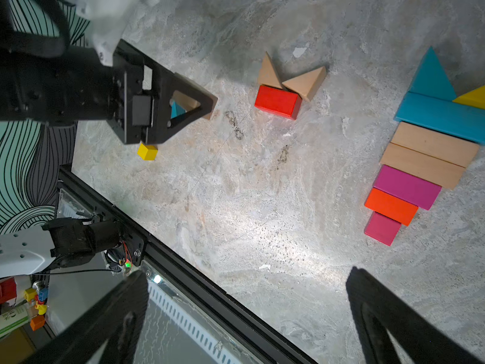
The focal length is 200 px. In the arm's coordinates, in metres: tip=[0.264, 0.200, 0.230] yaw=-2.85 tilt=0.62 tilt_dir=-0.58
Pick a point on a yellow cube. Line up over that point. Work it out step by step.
Yellow cube: pixel (147, 152)
Spot straight below the gripper: (310, 217)
Offset right in the image ~ -0.309 m
Offset up in the image ~ 0.101 m
Image right, in the arm's axes = (cos(yaw), sin(yaw)) = (cos(-2.85), sin(-2.85)) = (-0.958, -0.287)
Image up, in the arm's axes = (-sin(yaw), cos(yaw)) = (0.287, -0.958)
Move = offset right * image right + offset up * image up = -0.309 * (-0.958, -0.287) + 0.101 * (0.287, -0.958) = (0.325, -0.008) m
New position = tip + move = (0.264, 0.200) + (0.325, -0.008) = (0.589, 0.192) m
Distance to move = sqrt(0.325**2 + (-0.008)**2) = 0.325 m
Lined up to begin with (within 0.02 m)? 0.325 >= 0.02, so no
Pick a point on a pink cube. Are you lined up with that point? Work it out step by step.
Pink cube: pixel (381, 229)
Spot straight below the gripper: (310, 217)
Offset right in the image ~ 0.085 m
Offset up in the image ~ -0.006 m
Image right, in the arm's axes = (cos(yaw), sin(yaw)) = (cos(-2.85), sin(-2.85)) = (-0.958, -0.287)
Image up, in the arm's axes = (-sin(yaw), cos(yaw)) = (0.287, -0.958)
Move = offset right * image right + offset up * image up = 0.085 * (-0.958, -0.287) + (-0.006) * (0.287, -0.958) = (-0.083, -0.019) m
New position = tip + move = (0.264, 0.200) + (-0.083, -0.019) = (0.181, 0.181) m
Distance to move = sqrt((-0.083)**2 + (-0.019)**2) = 0.085 m
Lined up (within 0.02 m)? 0.085 >= 0.02, so no
